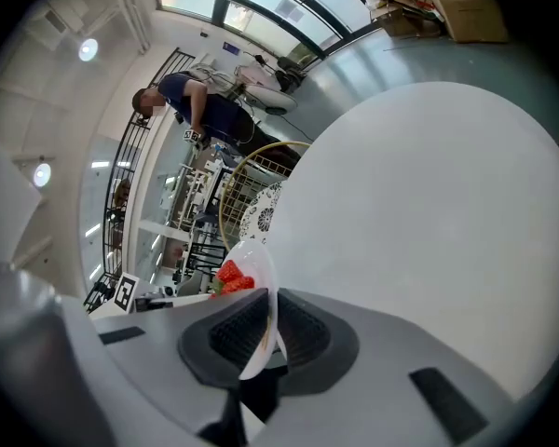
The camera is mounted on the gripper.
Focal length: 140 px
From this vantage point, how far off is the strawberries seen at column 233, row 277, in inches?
It's 5.3 inches away.
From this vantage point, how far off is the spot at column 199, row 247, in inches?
It's 95.2 inches away.
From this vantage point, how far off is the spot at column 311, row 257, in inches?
It's 8.5 inches away.
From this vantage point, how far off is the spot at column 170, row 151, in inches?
It's 132.4 inches away.
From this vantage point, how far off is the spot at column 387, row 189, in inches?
It's 6.0 inches away.
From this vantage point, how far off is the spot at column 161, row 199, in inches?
It's 138.4 inches away.
